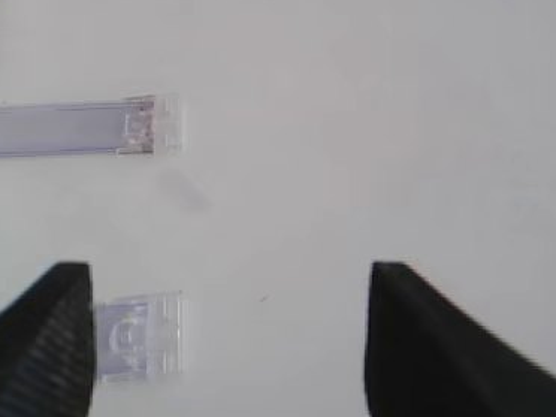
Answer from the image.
Question: In this picture, how far from the camera is pixel (461, 88), in meters?
Answer: roughly 0.406 m

Question: Compute the depth of pixel (474, 365) in camera coordinates. In meters, please.
Answer: roughly 0.089 m

Question: Find the depth of pixel (44, 214). In meters, please.
Answer: roughly 0.336 m

Question: Find out if pixel (166, 227) is farther than 0.7 m from the camera
Write 1 for yes and 0 for no.
Answer: 0

Question: How far does pixel (166, 227) sit from pixel (450, 129), in meters?
Answer: roughly 0.159 m

